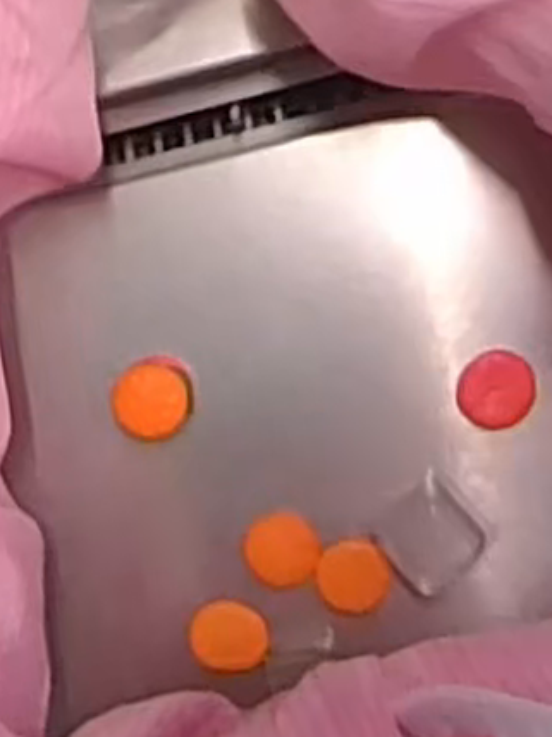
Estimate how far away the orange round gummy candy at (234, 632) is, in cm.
52.4
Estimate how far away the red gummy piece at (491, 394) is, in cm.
50.5
